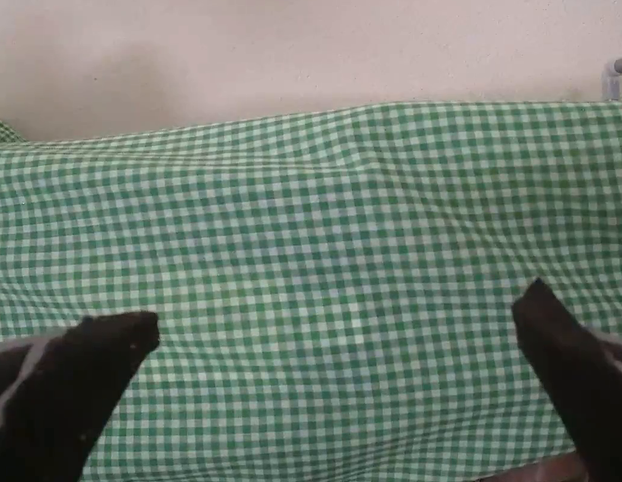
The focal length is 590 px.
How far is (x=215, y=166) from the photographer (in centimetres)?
23.9

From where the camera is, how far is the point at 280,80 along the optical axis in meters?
0.573

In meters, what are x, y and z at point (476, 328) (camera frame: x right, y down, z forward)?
(0.065, 0.035, 0.230)

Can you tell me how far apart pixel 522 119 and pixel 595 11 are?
0.381 m

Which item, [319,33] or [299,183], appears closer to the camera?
[299,183]

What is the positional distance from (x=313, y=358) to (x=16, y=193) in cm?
14.7

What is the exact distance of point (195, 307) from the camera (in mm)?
241

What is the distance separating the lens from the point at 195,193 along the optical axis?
23.5 centimetres

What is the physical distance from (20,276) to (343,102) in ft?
1.255

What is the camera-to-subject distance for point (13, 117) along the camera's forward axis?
2.035 ft

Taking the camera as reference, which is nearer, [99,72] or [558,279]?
[558,279]

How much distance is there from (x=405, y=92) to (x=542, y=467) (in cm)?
36.2

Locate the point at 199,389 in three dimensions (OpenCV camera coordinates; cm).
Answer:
(-4.6, 6.1, 24.3)

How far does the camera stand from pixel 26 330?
254 mm

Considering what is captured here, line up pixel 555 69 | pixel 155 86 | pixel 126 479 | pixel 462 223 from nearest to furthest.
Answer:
pixel 462 223
pixel 126 479
pixel 555 69
pixel 155 86

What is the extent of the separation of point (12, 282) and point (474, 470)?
0.706ft

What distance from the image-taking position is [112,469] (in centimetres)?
25.3

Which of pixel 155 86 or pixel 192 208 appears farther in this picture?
pixel 155 86

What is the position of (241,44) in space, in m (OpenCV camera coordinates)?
(-0.072, -0.197, 0.573)

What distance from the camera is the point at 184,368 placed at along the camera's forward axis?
244 millimetres

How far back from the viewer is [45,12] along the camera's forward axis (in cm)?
59.9

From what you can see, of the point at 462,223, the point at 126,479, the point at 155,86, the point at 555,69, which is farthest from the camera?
the point at 155,86

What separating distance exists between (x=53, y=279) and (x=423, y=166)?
0.164 meters
